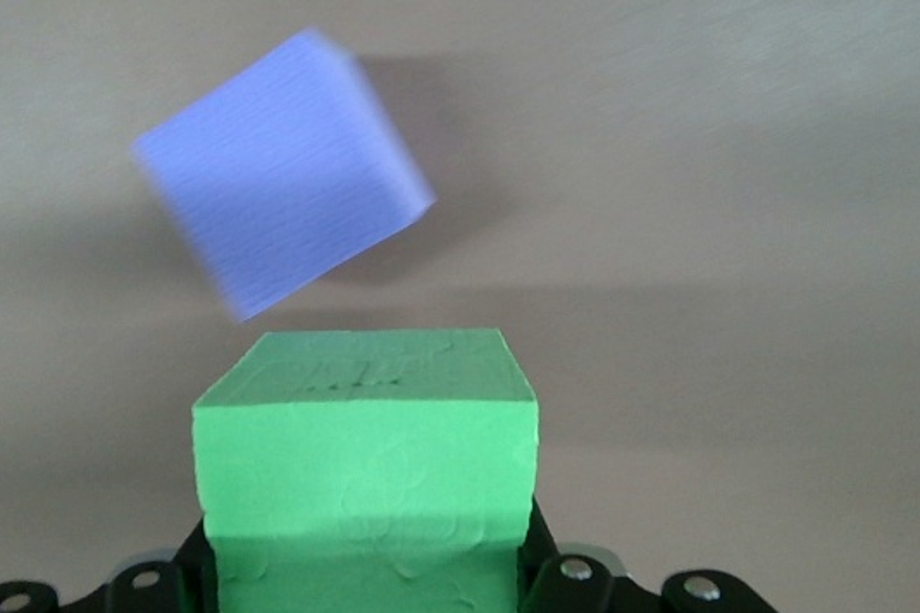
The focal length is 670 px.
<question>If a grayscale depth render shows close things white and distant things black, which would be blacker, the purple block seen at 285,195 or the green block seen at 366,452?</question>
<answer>The purple block</answer>
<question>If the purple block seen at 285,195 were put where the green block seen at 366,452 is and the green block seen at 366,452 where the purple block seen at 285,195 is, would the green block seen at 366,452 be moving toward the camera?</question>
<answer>No</answer>
